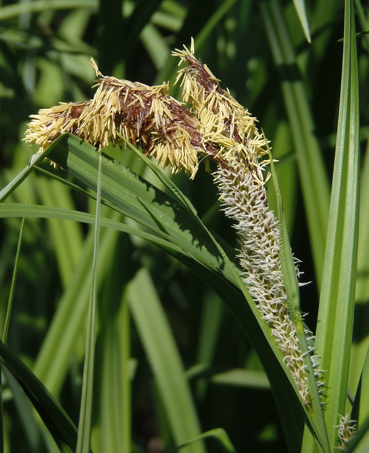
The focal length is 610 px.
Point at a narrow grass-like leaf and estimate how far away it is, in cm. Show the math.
Position in the image: (192, 248)
Opposite edges: (69, 135), (303, 409)
Size in the image = √((303 − 69)² + (409 − 135)²) = 360 px
True size ≈ 8.0 cm
Depth = focal length × true size ÷ size in the image = 610 × 8.0 ÷ 360 = 13.6 cm
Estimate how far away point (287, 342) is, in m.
0.123
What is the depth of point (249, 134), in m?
0.126
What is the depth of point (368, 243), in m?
0.173
